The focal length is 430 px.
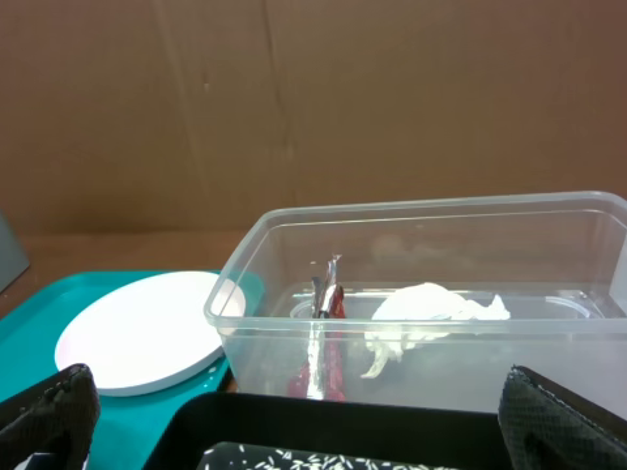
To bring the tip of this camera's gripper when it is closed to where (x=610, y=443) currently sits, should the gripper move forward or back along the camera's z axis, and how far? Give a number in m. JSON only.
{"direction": "back", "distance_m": 0.030}

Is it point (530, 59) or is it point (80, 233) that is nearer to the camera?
point (530, 59)

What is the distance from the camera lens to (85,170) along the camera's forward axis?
0.686m

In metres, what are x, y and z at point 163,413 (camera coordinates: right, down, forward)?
(-0.121, 0.144, 0.336)

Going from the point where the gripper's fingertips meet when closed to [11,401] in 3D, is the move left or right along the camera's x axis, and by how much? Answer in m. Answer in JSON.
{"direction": "left", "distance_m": 0.049}

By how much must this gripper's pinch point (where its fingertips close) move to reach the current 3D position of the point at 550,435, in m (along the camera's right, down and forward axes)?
(0.047, 0.002, -0.016)

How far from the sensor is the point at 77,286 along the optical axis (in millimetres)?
539

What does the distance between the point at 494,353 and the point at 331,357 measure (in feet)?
0.327

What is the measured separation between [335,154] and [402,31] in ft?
0.578

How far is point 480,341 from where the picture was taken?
0.254 meters

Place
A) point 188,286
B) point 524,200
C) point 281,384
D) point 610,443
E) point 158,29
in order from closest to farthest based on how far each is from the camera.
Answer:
point 610,443 → point 281,384 → point 524,200 → point 188,286 → point 158,29

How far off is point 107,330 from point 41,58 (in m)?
0.453

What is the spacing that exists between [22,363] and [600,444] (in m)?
0.499

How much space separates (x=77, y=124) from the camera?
650 millimetres

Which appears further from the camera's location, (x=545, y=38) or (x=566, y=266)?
(x=545, y=38)

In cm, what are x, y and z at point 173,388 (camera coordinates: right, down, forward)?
(-12.1, 13.2, 36.0)

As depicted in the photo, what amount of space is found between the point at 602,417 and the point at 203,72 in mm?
603

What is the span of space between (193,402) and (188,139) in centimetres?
44.1

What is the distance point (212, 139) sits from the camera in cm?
62.1

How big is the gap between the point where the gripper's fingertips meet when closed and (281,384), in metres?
0.224

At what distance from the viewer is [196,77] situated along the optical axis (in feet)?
1.914

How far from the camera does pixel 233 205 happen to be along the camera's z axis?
2.185 ft

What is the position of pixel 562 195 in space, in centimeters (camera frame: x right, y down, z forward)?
(22.0, -3.5, 38.2)

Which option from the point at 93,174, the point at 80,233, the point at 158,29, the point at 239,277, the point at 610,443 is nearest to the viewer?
the point at 610,443

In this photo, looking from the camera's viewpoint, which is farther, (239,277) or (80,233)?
(80,233)

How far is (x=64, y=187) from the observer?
0.710 metres

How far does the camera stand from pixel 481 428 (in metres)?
0.257
